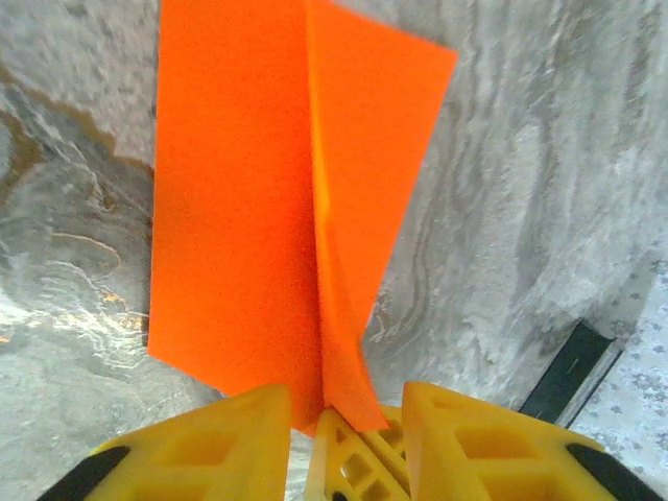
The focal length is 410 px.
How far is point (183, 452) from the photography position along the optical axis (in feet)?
0.226

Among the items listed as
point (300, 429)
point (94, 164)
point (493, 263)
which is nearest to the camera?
point (94, 164)

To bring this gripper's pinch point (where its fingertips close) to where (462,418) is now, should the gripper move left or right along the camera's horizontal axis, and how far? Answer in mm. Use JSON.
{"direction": "right", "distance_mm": 20}

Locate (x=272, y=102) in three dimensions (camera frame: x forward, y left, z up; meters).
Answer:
(0.107, 0.017, 0.039)

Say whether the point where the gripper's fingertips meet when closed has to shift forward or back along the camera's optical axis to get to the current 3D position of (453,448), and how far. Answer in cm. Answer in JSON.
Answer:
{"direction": "back", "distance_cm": 3.1}

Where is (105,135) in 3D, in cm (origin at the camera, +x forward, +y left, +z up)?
(8.7, 5.0, 2.5)

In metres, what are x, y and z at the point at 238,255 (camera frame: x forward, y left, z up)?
(0.122, 0.030, -0.001)

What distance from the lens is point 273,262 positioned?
0.132 m

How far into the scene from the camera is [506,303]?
0.999ft

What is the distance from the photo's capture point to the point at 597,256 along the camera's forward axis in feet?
1.384

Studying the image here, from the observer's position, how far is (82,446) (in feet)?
0.396

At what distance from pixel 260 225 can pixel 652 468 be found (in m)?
0.748

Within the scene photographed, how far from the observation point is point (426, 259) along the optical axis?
0.652ft

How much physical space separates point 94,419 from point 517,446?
115mm

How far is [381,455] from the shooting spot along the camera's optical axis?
0.541ft

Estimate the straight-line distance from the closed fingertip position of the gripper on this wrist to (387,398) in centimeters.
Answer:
16.5

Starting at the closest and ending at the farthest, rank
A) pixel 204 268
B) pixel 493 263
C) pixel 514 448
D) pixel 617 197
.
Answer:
pixel 514 448
pixel 204 268
pixel 493 263
pixel 617 197

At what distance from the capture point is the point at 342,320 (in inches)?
6.68

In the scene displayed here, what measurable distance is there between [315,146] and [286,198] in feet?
0.058

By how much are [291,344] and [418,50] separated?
0.112 m

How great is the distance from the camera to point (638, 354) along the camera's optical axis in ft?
2.089

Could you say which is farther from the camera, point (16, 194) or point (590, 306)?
point (590, 306)

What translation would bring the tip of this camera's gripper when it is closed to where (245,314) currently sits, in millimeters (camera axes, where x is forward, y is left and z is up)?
(42, 32, 14)

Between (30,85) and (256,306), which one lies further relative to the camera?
(256,306)

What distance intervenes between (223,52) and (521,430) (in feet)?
0.322

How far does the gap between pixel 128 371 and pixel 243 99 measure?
0.084 meters

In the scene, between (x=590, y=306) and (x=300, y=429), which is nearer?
(x=300, y=429)
